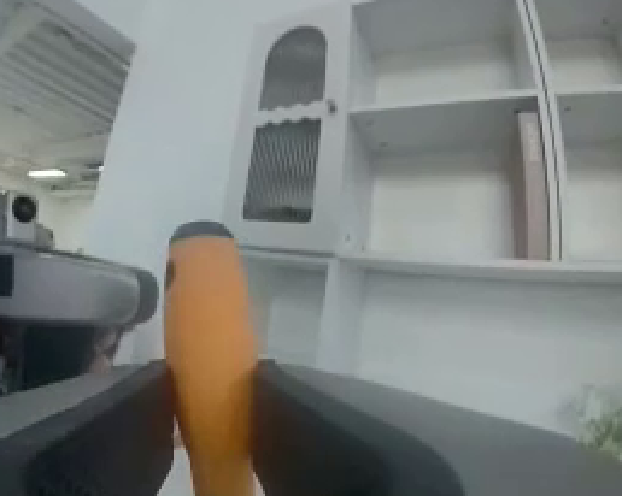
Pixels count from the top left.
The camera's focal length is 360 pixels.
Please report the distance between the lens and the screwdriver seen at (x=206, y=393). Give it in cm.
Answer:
approx. 11.2 cm
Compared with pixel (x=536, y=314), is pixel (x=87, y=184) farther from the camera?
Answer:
yes
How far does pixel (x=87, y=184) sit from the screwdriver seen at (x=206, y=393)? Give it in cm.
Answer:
approx. 560.3 cm
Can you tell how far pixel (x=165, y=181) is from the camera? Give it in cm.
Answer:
approx. 132.6 cm
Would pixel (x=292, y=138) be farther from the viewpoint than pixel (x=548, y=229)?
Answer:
yes
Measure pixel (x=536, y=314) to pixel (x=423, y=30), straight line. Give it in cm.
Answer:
approx. 77.2 cm
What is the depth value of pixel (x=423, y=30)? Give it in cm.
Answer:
approx. 91.2 cm
